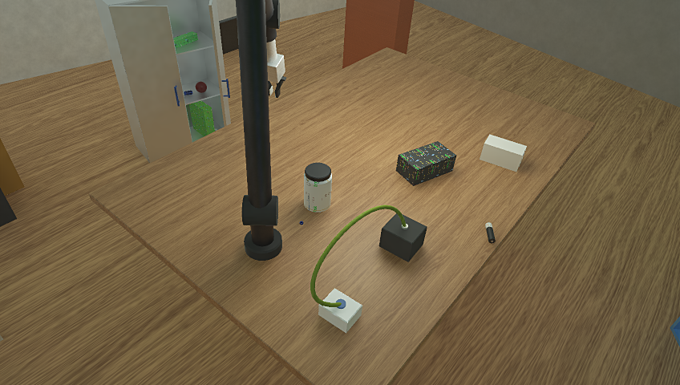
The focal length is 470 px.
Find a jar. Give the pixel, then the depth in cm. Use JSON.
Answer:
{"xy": [317, 187], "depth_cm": 127.9}

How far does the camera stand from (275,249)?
1188mm

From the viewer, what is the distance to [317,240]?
1.263 meters

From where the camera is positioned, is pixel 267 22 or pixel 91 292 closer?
pixel 267 22

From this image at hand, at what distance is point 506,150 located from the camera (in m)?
1.522

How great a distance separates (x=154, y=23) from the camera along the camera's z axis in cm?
222.6

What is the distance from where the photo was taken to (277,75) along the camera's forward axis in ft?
4.431

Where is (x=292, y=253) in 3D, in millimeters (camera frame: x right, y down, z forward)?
(-125, 159, 1222)

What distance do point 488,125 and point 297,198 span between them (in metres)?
0.833

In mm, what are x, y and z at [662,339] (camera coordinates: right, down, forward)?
(1381, 630, 1990)

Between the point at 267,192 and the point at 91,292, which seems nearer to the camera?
the point at 267,192

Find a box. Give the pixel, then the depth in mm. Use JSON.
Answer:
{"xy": [503, 152], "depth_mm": 1532}

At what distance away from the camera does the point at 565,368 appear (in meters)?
1.863

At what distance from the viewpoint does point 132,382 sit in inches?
68.14

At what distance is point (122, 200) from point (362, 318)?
782 mm

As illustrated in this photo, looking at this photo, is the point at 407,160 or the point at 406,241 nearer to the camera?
the point at 406,241

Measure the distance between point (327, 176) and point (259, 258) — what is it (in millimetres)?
288

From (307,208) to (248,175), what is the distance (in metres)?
0.305

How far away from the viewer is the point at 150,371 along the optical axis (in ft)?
5.791
